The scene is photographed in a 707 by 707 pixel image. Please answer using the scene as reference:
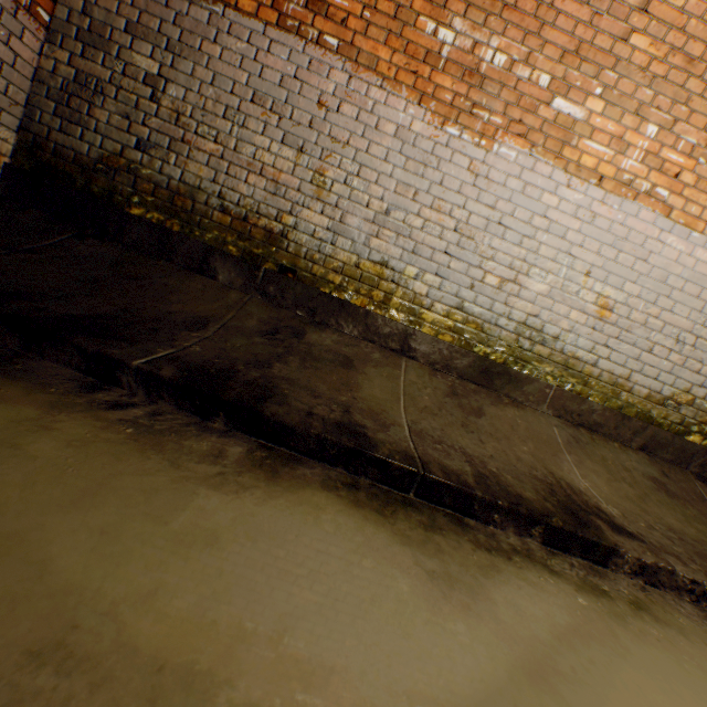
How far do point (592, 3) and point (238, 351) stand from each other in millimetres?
3468

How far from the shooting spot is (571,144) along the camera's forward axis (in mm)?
2736

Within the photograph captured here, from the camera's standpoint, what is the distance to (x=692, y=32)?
253cm

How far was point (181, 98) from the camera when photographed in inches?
105

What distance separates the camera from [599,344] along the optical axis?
2955 millimetres

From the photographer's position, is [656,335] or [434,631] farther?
[656,335]

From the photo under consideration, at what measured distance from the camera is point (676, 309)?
115 inches

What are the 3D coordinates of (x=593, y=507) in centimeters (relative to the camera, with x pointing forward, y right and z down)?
(194, 132, 84)

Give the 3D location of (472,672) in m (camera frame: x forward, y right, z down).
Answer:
(0.77, 0.26, 0.70)

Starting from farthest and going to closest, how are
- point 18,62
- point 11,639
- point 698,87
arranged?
point 698,87 → point 18,62 → point 11,639

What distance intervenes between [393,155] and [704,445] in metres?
3.63

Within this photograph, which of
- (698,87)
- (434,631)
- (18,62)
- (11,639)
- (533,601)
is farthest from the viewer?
(698,87)

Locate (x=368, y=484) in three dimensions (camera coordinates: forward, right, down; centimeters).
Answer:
(147, 6, 54)

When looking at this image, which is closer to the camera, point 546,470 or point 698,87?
point 546,470

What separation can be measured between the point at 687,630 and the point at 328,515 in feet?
4.76

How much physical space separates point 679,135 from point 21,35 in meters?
4.78

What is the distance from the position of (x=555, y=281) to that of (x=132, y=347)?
2989 mm

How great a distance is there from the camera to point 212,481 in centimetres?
107

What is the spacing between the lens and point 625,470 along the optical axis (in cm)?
260

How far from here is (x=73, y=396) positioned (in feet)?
4.04

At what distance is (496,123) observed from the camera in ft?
8.89

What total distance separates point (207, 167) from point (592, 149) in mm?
2985
